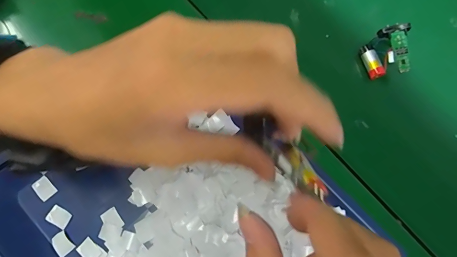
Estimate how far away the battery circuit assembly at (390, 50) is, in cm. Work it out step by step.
Opposite edges: (410, 23), (370, 79)
Real span ≈ 7.4 cm
Apparent span = √((410 − 370)² + (79 − 23)²) = 69 px
Focal length ≈ 320 px
Depth = focal length × real span ÷ apparent span = 320 × 7.4 ÷ 69 = 34.3 cm
